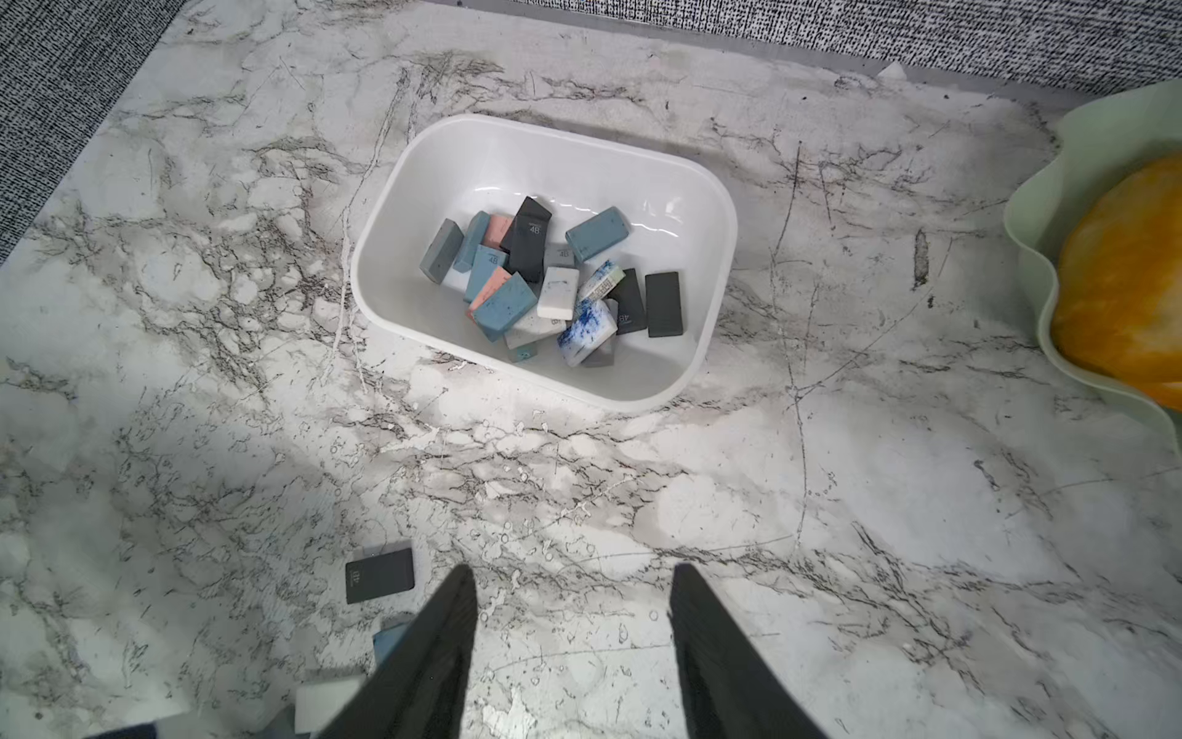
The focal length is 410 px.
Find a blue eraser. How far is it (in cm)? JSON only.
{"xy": [601, 232], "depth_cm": 32.7}
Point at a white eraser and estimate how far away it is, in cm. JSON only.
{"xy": [560, 286], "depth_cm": 30.3}
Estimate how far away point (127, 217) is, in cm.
42.7
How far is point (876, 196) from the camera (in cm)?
32.3
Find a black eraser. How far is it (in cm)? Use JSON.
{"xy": [662, 283], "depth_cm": 31.4}
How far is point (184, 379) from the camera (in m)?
0.363
